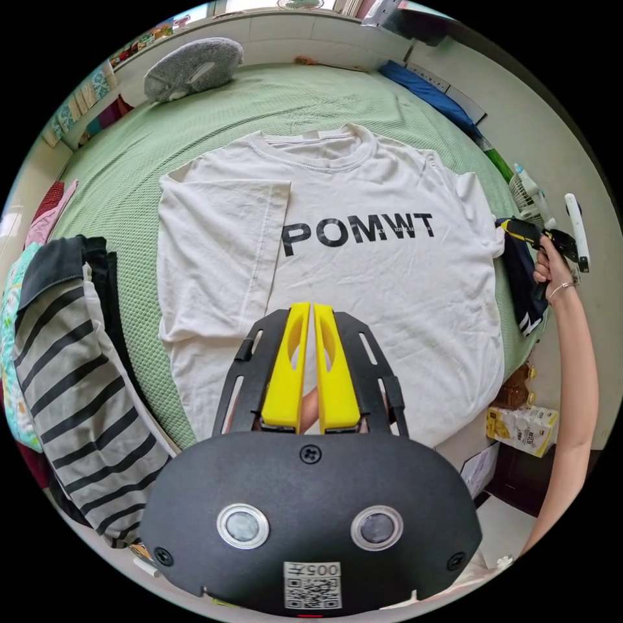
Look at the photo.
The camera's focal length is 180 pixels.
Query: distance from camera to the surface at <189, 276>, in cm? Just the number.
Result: 18.7
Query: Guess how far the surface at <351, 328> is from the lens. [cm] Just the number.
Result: 10.2
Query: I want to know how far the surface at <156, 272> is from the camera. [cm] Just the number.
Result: 19.0
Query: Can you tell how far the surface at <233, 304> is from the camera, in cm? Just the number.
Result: 19.4
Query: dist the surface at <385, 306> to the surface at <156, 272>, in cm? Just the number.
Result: 31.5
